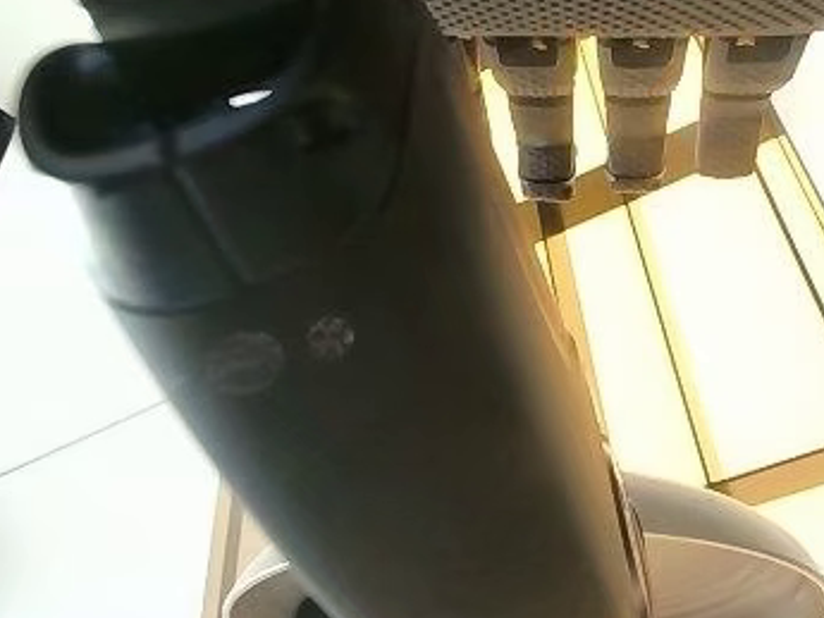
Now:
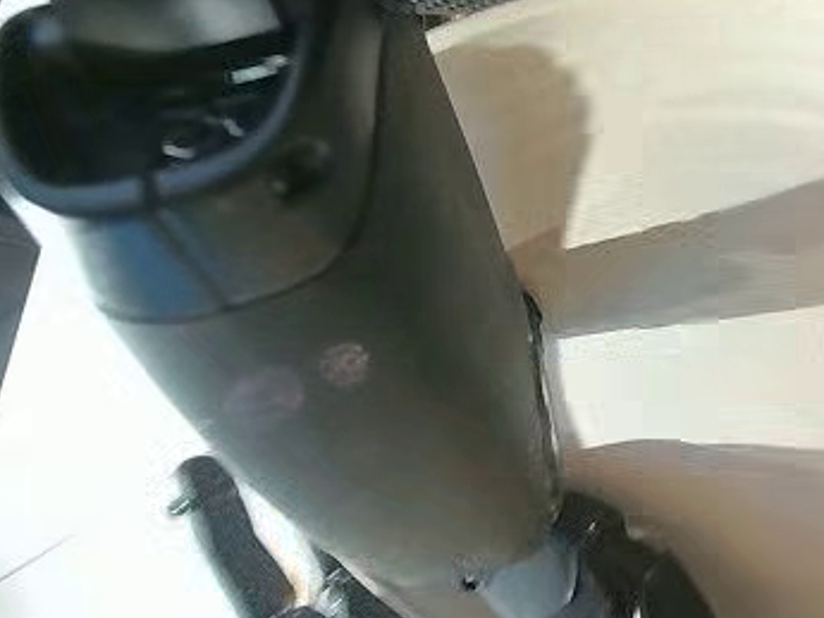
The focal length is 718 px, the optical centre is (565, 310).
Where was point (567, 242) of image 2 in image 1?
hidden
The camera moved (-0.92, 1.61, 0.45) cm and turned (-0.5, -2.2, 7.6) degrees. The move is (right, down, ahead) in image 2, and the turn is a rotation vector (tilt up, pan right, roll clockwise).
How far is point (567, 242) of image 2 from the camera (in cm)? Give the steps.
In image 1: hidden, so can't triangulate
Depth ≈ 14.4 cm
